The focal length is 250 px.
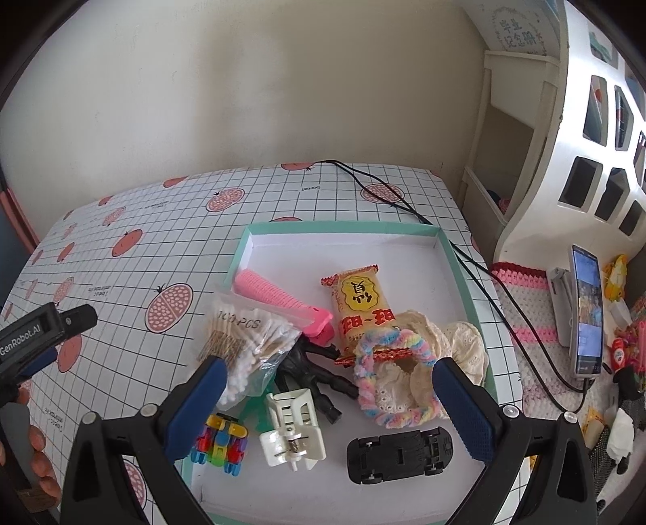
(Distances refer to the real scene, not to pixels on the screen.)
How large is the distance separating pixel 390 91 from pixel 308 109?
0.167 meters

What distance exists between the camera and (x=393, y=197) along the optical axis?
36.0 centimetres

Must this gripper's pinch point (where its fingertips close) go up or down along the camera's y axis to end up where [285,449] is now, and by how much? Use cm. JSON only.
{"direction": "down", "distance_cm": 5.9}

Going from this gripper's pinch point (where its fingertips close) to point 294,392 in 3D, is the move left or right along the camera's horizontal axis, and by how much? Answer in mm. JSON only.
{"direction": "left", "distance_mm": 23}

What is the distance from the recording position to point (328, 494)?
0.134 metres

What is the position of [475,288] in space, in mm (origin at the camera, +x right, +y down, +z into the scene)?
(169, 4, 248)

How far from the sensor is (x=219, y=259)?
289 millimetres

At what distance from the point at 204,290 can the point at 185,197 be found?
0.259 m

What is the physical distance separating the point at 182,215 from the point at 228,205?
0.087m

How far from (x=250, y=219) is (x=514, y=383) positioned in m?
0.382

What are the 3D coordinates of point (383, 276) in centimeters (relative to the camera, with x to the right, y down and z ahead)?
(6.0, -1.0, 25.9)

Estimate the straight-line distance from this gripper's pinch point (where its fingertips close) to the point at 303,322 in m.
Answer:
0.043

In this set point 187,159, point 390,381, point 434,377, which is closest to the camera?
point 434,377

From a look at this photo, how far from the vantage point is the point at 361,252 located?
0.923ft

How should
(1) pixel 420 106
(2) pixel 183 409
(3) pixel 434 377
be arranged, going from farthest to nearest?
(1) pixel 420 106, (3) pixel 434 377, (2) pixel 183 409

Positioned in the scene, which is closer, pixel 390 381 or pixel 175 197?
pixel 390 381

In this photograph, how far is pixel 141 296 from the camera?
0.842ft

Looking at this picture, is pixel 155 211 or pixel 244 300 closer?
pixel 244 300

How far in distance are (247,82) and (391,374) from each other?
0.545 metres

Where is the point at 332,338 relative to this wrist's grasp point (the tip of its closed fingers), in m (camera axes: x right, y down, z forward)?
(0.004, 0.008, 0.077)

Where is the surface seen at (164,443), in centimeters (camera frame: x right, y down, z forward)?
(-4.9, 4.7, 5.1)

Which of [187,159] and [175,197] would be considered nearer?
[175,197]

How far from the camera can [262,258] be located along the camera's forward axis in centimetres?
28.1

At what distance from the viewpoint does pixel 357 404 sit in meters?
0.179

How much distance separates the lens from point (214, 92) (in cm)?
36.5

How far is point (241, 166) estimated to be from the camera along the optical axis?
1.666 ft

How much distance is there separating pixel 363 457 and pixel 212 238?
31.1cm
